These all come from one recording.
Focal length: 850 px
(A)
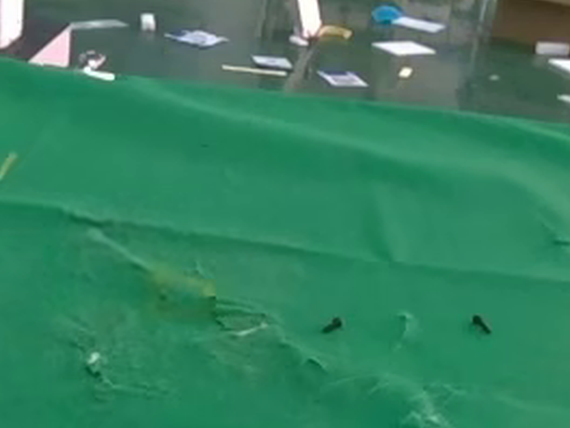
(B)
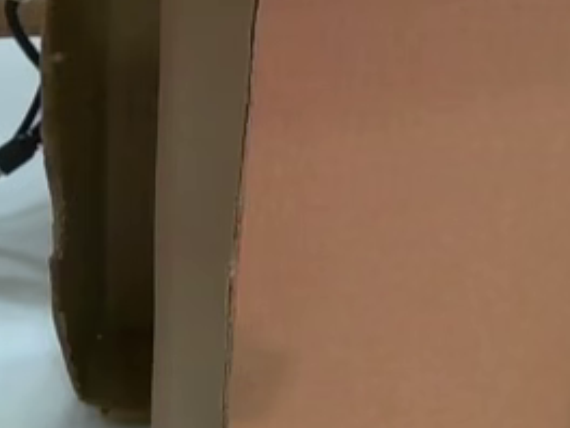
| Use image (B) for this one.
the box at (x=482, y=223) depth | 23.9 centimeters |
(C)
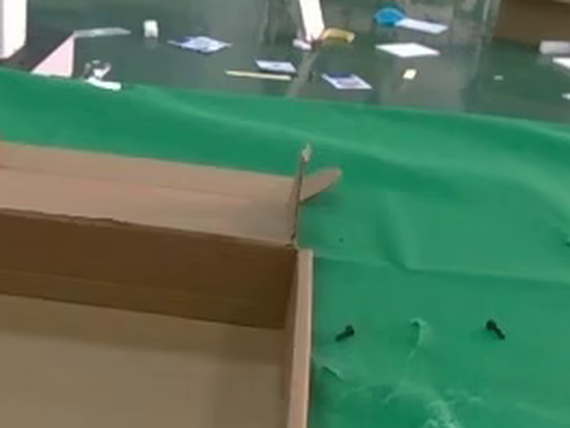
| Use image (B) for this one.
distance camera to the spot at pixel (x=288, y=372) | 23.0 centimeters |
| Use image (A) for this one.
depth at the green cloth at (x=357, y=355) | 46.7 centimeters |
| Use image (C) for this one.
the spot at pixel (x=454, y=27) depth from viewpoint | 469.3 centimeters |
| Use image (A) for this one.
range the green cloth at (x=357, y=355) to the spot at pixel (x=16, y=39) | 229.4 centimeters |
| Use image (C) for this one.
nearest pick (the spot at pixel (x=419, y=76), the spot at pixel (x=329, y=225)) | The spot at pixel (x=329, y=225) |
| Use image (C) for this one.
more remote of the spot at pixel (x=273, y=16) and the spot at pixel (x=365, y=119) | The spot at pixel (x=273, y=16) |
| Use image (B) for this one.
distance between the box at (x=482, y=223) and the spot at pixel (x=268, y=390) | 7.4 centimeters |
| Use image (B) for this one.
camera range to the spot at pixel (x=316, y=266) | 22.0 centimeters |
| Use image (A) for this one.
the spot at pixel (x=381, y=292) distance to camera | 53.0 centimeters |
